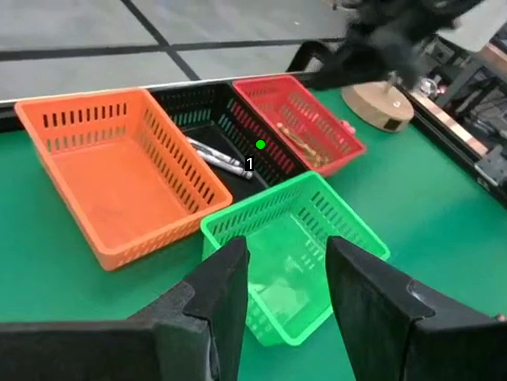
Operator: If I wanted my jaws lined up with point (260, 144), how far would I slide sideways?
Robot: 6 mm to the left.
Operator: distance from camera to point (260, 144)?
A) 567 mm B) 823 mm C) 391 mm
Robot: C
